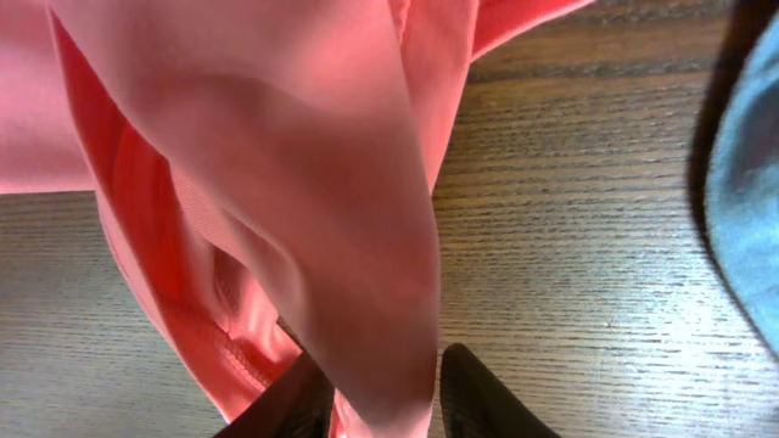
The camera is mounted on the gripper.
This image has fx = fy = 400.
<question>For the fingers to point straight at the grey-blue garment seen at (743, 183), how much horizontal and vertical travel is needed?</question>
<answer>right: 76 mm; up: 43 mm</answer>
